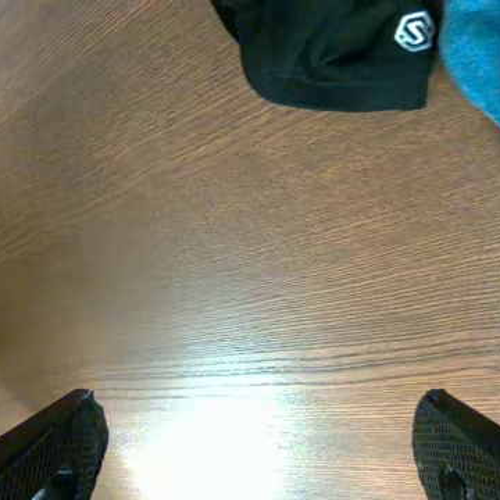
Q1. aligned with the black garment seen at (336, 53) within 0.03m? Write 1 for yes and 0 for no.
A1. 0

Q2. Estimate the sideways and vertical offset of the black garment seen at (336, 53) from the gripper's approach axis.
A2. Right by 3.8cm, up by 6.7cm

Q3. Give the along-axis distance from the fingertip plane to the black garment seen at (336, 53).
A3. About 17.0cm

